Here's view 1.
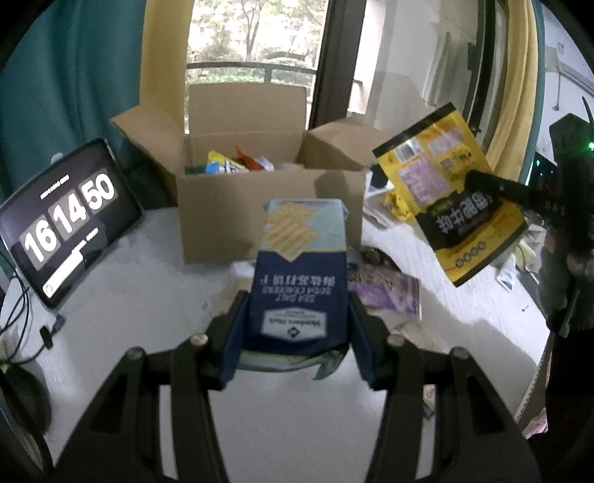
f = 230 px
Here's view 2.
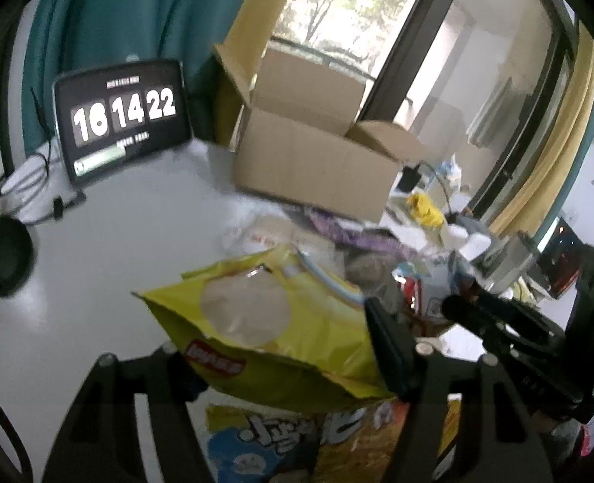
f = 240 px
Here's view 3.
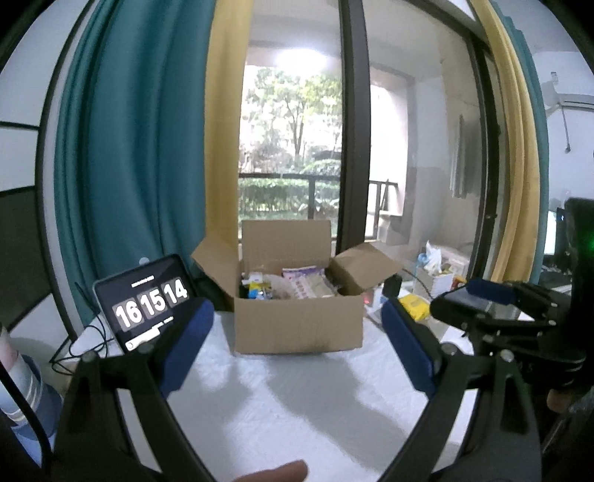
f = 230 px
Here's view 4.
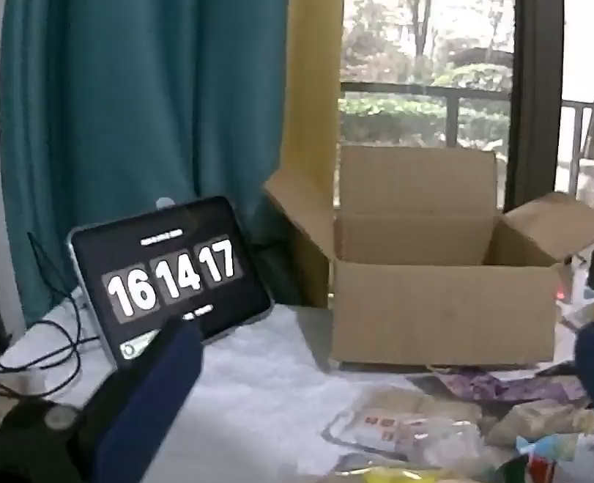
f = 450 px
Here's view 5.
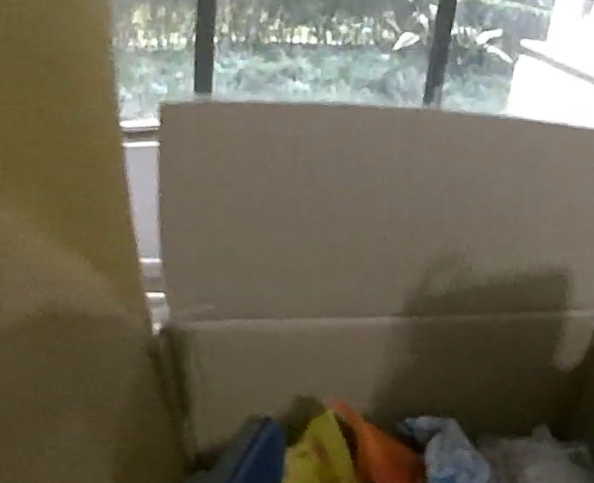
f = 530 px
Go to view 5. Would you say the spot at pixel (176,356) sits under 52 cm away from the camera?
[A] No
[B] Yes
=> B
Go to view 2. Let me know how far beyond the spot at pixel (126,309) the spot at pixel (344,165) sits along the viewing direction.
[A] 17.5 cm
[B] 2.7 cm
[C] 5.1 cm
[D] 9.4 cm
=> A
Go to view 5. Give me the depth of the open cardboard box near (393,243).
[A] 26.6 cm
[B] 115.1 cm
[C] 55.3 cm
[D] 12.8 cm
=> A
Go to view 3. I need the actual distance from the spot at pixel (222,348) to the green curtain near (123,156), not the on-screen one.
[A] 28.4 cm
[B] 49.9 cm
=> B
